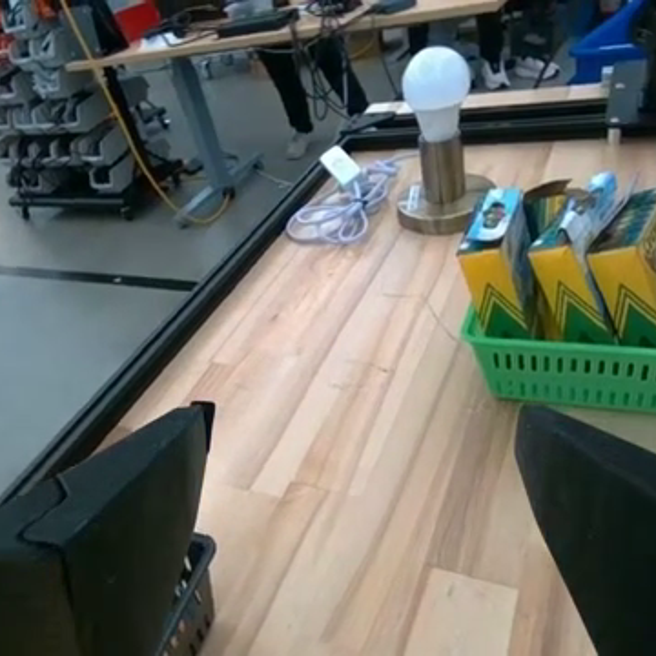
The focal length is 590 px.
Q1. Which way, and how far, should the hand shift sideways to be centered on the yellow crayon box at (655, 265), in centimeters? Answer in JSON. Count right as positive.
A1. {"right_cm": 17.1}

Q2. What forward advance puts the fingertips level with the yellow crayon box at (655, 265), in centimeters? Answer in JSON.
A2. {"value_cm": 20.9}

